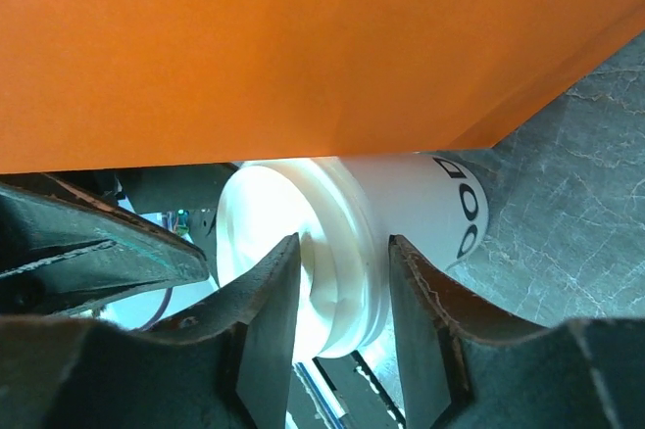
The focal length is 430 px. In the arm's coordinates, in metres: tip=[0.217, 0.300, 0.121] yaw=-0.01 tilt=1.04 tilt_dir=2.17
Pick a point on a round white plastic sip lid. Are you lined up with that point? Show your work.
Round white plastic sip lid: pixel (282, 198)
Where the gripper would land, going straight down: (344, 243)
Offset right in the picture ~ -0.022 m
Offset up in the picture ~ 0.015 m
Picture right, in the arm's axes = (cos(yaw), sin(yaw)) = (cos(-0.01), sin(-0.01)) = (1.000, -0.010)
Picture up, in the arm's axes = (-sin(yaw), cos(yaw)) = (0.010, 1.000)
Move = offset right * picture right + offset up * picture up = -0.022 * (1.000, -0.010) + 0.015 * (0.010, 1.000) = (-0.022, 0.015) m
Goal = tip + move = (0.217, 0.300) + (-0.022, 0.015) = (0.195, 0.315) m
Length of the move = sqrt((-0.022)**2 + 0.015**2) = 0.027 m
Lined up (within 0.02 m)? 0.027 >= 0.02, so no
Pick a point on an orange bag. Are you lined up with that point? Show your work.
Orange bag: pixel (141, 62)
Where the gripper would land, going straight down: (344, 243)
Offset right in the picture ~ 0.019 m (as if seen from straight overhead; perspective puts the point's pixel left of the landing spot)
Offset up in the picture ~ 0.048 m
Picture right, in the arm's axes = (cos(yaw), sin(yaw)) = (cos(-0.01), sin(-0.01)) = (1.000, -0.010)
Picture up, in the arm's axes = (-sin(yaw), cos(yaw)) = (0.010, 1.000)
Move = offset right * picture right + offset up * picture up = 0.019 * (1.000, -0.010) + 0.048 * (0.010, 1.000) = (0.019, 0.048) m
Goal = tip + move = (0.217, 0.300) + (0.019, 0.048) = (0.236, 0.348) m
Length of the move = sqrt(0.019**2 + 0.048**2) = 0.052 m
Lined up (within 0.02 m)? 0.052 >= 0.02, so no
